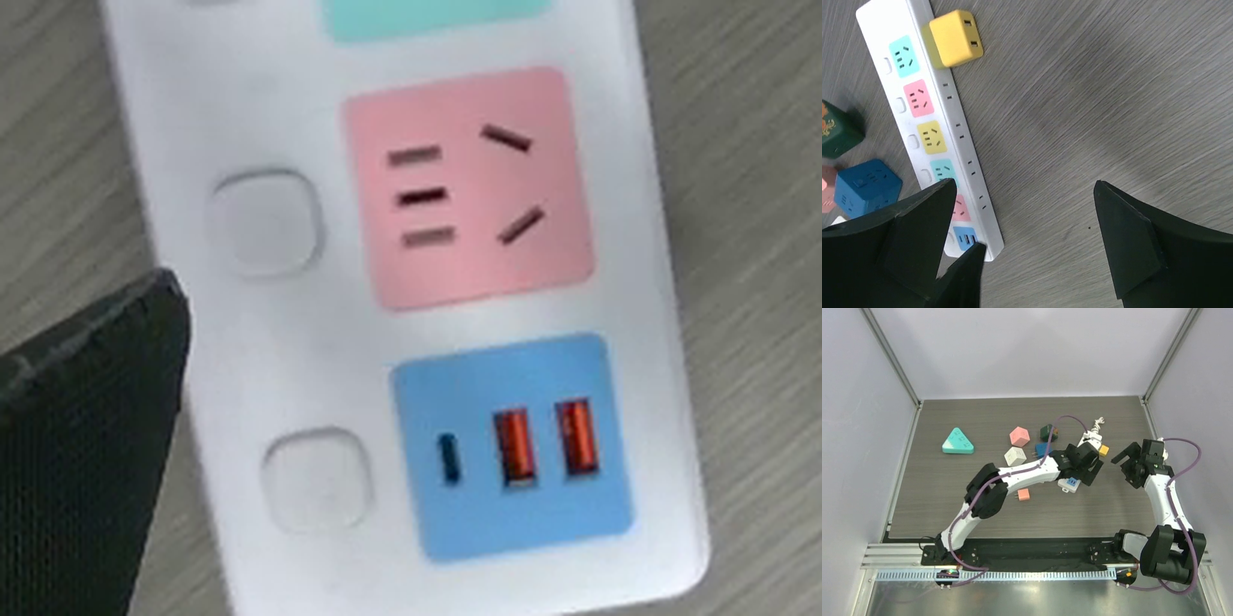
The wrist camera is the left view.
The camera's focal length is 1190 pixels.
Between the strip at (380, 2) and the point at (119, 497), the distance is 0.080 m.
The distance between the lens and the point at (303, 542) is 0.196 m.
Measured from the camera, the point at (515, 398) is 0.187 m away.
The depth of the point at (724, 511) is 0.221 m.
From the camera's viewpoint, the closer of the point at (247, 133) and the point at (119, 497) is the point at (119, 497).
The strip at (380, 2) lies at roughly 0.172 m from the camera.
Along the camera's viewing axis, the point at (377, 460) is 0.191 m out.
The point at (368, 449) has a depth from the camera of 0.191 m.
